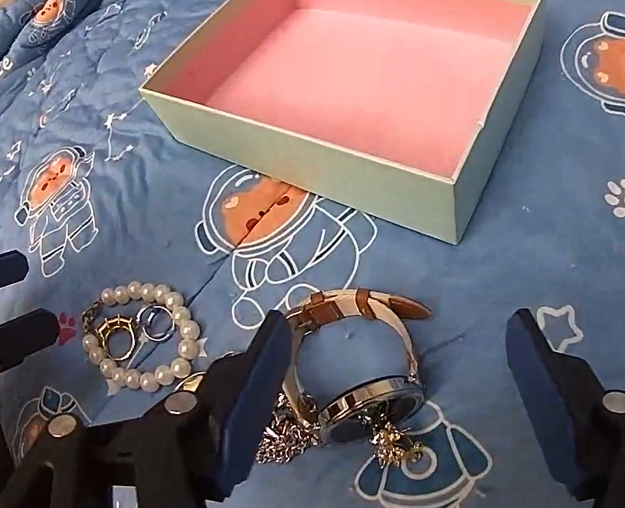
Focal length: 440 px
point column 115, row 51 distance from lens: 37.5 cm
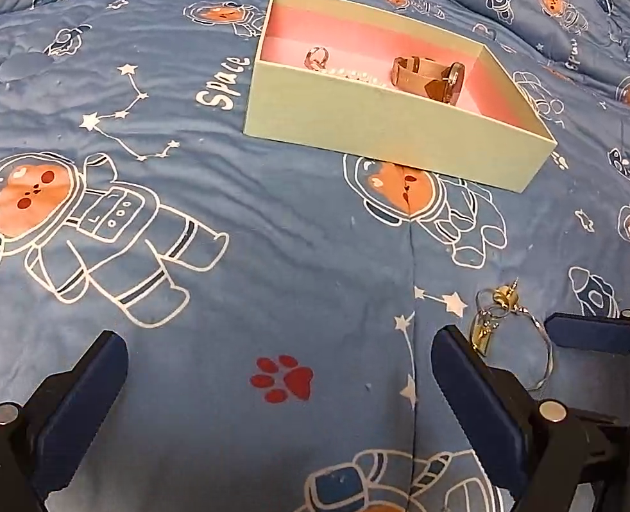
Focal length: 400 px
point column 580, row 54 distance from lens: 46.3 cm
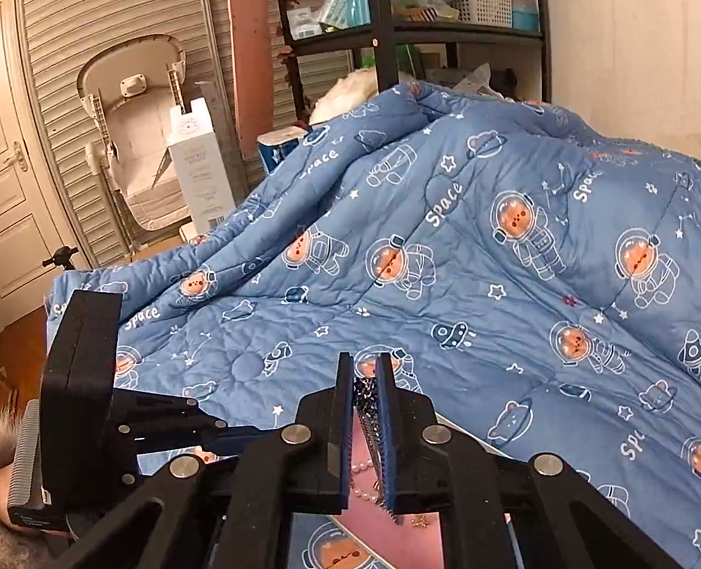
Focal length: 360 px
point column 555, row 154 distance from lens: 46.0 cm
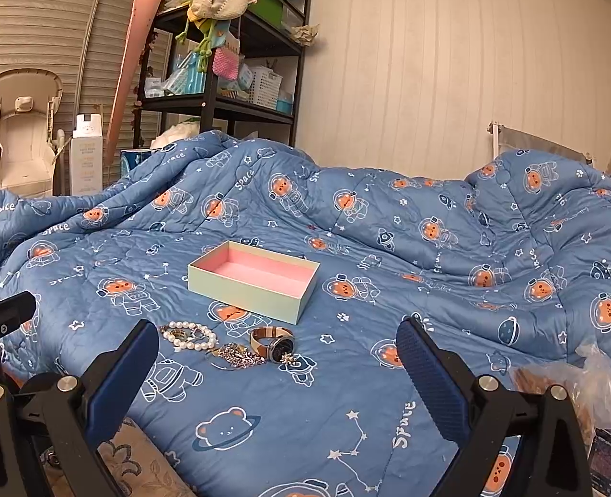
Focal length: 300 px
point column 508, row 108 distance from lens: 114.8 cm
